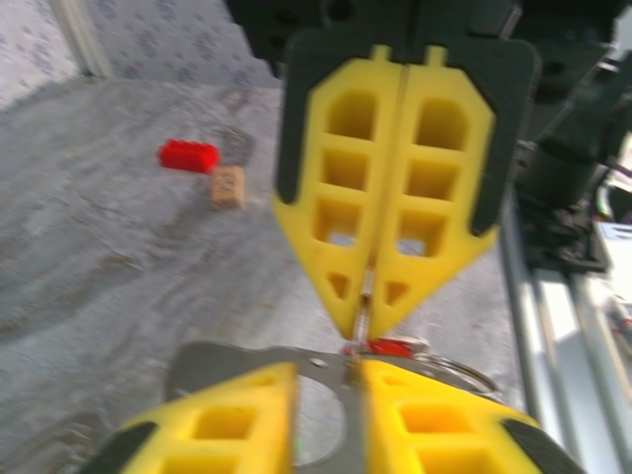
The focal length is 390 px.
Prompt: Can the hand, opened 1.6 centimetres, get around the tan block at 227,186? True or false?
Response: false

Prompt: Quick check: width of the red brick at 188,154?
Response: 3.5 centimetres

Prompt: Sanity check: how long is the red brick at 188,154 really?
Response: 7.2 centimetres

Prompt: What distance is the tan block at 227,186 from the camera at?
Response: 42.0 centimetres

